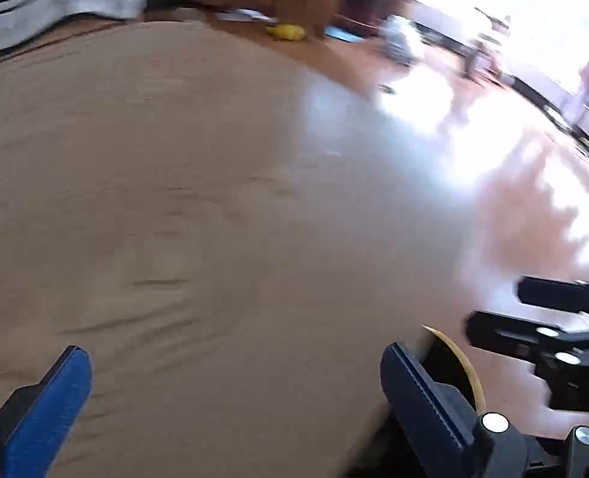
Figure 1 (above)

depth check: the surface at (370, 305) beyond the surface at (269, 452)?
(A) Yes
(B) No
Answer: A
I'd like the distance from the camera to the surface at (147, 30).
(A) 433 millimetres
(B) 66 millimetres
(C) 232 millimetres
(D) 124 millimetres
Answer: A
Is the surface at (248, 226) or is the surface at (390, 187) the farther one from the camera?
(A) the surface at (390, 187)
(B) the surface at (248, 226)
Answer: A
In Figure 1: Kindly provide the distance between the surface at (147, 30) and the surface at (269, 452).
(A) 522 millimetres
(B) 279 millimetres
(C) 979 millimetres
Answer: A
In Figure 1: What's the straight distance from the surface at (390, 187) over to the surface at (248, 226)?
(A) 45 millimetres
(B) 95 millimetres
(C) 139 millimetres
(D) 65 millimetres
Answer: C
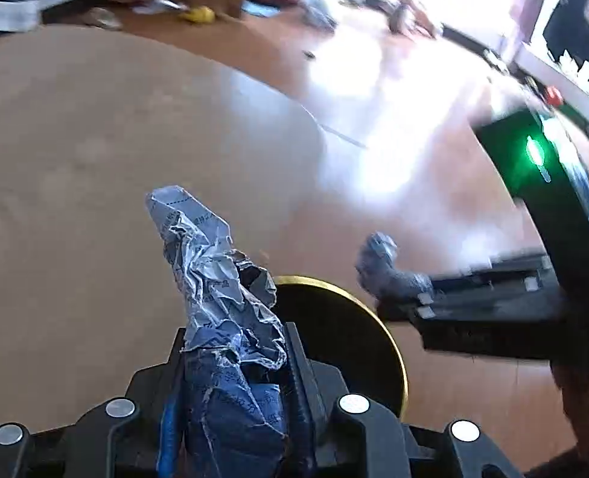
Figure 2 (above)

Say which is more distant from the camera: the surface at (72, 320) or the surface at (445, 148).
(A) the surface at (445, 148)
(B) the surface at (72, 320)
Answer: A
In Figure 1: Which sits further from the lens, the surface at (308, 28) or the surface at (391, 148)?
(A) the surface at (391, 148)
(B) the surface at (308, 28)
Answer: B
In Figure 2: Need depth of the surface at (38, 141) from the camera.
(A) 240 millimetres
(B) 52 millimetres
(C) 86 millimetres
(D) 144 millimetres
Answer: A
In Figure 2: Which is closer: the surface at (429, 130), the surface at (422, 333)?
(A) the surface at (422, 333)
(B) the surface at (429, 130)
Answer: A
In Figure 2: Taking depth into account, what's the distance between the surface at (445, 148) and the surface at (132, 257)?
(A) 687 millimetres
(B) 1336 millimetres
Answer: B
